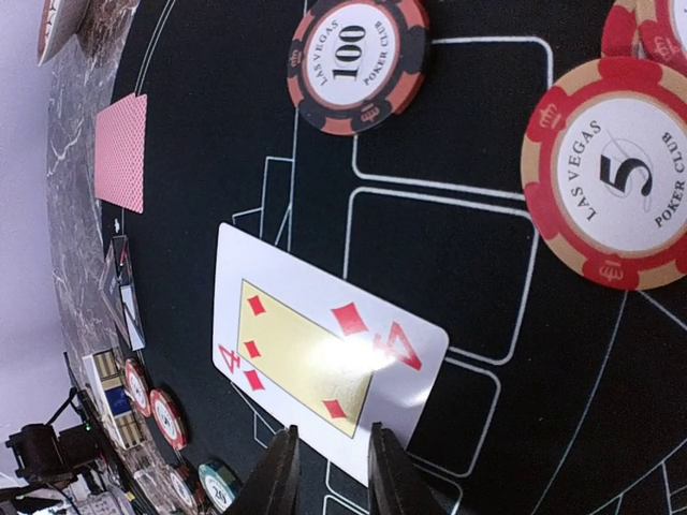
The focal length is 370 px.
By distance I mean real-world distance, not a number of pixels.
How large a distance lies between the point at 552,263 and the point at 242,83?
0.346 ft

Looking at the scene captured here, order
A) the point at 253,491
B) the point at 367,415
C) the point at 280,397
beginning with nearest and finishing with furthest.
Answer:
the point at 253,491 < the point at 367,415 < the point at 280,397

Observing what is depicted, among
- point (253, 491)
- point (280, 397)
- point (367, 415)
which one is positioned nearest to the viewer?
point (253, 491)

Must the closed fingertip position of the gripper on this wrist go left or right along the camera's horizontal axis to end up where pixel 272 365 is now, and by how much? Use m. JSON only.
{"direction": "left", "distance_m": 0.021}

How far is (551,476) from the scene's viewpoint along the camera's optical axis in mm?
65

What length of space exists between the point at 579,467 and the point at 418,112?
0.09m

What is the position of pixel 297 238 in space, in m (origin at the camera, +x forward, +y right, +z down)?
(0.104, -0.010, -0.006)

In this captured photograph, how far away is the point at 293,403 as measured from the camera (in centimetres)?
11.8

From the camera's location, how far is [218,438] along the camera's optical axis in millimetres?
161

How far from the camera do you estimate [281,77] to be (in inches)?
3.90

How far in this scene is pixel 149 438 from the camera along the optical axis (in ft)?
0.84

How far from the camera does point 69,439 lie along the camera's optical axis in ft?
1.37

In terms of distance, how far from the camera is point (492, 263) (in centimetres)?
7.0

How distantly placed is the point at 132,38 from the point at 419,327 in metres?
0.22

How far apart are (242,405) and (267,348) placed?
3.9cm

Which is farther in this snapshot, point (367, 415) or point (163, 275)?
point (163, 275)

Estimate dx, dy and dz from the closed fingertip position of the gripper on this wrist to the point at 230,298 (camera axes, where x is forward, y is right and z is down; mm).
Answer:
(37, -38, -37)

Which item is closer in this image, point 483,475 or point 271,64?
point 483,475

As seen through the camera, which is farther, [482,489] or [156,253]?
[156,253]

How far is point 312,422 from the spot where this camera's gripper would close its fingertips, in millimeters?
21

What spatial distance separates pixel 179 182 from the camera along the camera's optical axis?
144 mm

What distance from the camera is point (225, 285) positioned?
0.13 meters

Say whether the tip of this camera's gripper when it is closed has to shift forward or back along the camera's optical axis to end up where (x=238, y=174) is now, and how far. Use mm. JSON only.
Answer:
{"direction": "forward", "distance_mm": 24}

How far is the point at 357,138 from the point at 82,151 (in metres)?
0.30

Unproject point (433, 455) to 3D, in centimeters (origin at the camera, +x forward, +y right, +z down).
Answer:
(8.5, 2.6, 5.2)

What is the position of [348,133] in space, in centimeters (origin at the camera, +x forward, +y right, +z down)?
(8.0, 0.3, -2.8)

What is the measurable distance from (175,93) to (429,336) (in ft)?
0.46
